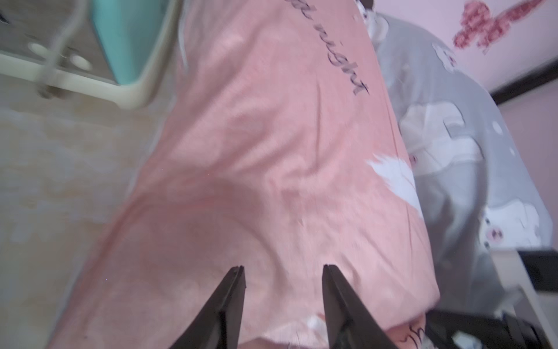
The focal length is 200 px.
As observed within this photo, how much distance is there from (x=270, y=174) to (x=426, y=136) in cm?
29.1

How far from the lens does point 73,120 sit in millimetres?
225

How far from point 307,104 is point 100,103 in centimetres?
25.5

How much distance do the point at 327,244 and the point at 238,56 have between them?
0.179 metres

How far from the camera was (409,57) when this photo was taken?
36.1 centimetres

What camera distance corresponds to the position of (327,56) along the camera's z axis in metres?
0.211

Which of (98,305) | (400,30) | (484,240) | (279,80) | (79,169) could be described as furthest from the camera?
(400,30)

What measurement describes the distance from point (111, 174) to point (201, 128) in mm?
149

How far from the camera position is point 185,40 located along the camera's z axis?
0.228m

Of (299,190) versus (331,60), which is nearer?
(299,190)

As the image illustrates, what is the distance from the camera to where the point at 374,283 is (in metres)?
0.172

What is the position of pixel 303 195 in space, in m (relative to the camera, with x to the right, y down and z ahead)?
(0.020, 0.019, 0.160)

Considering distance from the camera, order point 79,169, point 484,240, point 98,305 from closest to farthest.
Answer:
point 98,305
point 79,169
point 484,240

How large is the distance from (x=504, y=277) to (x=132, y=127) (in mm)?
515

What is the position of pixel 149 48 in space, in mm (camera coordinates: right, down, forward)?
(-160, -140, 238)

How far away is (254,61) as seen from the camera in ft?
0.609

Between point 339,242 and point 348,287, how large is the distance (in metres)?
0.089

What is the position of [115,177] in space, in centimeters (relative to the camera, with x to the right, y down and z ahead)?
(-18.9, 0.8, 22.4)

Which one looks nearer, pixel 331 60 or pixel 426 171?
pixel 331 60

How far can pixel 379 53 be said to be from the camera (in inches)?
14.79

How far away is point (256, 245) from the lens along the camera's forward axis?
0.147 meters

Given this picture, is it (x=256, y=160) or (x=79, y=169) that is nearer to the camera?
(x=256, y=160)

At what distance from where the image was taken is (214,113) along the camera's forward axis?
164mm
